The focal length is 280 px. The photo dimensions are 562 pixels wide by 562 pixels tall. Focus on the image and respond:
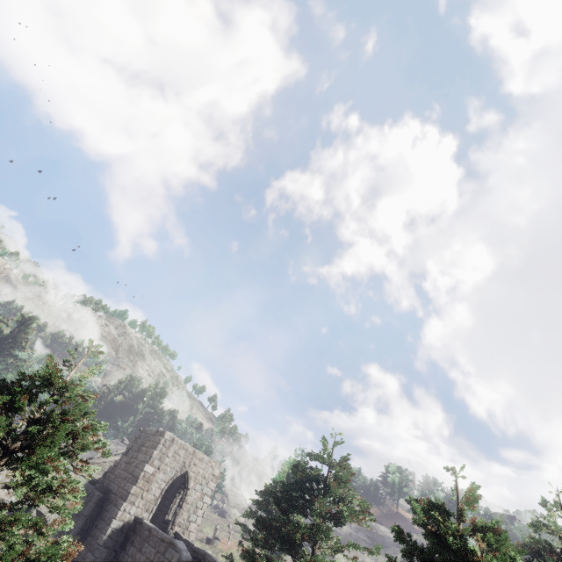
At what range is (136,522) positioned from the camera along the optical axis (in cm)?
1681

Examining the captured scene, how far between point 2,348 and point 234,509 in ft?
174

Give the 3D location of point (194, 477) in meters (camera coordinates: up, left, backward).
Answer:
(-14.22, 6.27, -20.36)

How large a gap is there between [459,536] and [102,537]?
61.2ft

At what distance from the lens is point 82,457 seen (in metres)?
24.8

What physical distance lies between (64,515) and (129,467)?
14592 millimetres

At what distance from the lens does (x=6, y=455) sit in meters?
7.53

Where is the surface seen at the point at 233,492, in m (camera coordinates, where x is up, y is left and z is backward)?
(-59.14, 13.40, -78.69)

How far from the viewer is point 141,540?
15.6 meters

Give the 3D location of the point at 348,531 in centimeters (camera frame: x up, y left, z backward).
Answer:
(-5258, -1409, -5894)

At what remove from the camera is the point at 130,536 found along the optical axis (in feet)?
53.5

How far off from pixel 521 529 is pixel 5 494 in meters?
105

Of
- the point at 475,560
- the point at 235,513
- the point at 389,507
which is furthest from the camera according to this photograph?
the point at 389,507

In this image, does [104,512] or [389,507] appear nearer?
[104,512]

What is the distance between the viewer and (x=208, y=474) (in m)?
21.1

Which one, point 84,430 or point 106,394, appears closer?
point 84,430

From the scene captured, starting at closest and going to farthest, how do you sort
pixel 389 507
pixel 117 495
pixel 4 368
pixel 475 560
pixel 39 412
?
pixel 475 560, pixel 39 412, pixel 117 495, pixel 4 368, pixel 389 507

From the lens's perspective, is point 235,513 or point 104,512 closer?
point 104,512

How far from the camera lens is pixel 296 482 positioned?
48.8ft

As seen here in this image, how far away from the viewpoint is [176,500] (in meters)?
22.5

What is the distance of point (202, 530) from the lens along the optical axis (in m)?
43.2

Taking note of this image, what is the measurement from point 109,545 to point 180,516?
4.33m

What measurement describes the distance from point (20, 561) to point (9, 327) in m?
42.9
